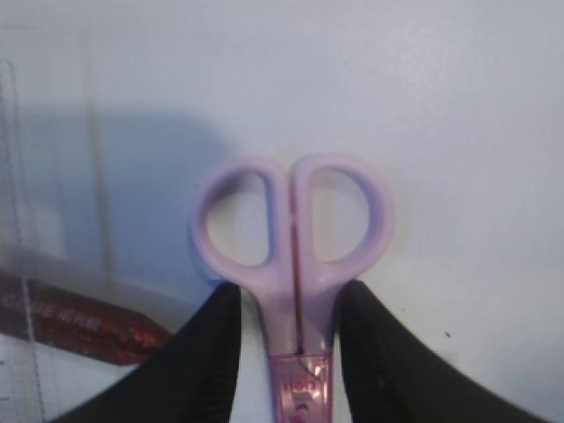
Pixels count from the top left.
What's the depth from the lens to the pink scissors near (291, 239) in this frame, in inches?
4.3
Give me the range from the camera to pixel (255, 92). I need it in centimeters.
10.6
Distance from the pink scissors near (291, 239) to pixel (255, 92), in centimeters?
3.7
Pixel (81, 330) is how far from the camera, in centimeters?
10.5
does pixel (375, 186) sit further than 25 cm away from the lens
nope
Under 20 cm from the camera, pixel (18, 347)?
yep
